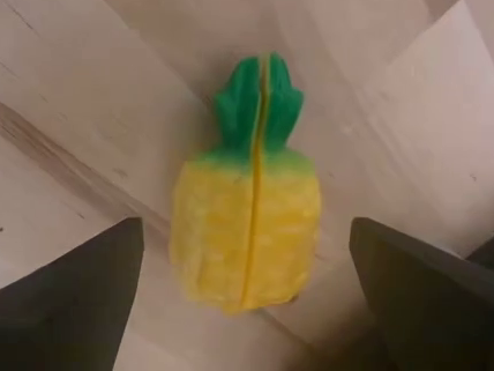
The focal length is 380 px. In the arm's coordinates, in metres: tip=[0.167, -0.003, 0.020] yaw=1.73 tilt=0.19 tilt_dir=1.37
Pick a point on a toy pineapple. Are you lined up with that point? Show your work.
Toy pineapple: pixel (247, 193)
Where the gripper would land: (253, 228)
Error right in the picture ≈ -0.002 m
Error up in the picture ≈ 0.011 m
Picture right, in the arm's axes = (cos(yaw), sin(yaw)) = (cos(1.73), sin(1.73)) = (-0.159, 0.987)
Picture up, in the arm's axes = (-sin(yaw), cos(yaw)) = (-0.987, -0.159)
Move = error right × picture right + error up × picture up = -0.002 × (-0.159, 0.987) + 0.011 × (-0.987, -0.159) = (-0.011, -0.004) m
New position = tip + move = (0.167, -0.003) + (-0.011, -0.004) = (0.156, -0.007) m
Length of the move = √((-0.011)² + (-0.004)²) = 0.012 m
Lined up (within 0.02 m)? 0.012 < 0.02, so yes
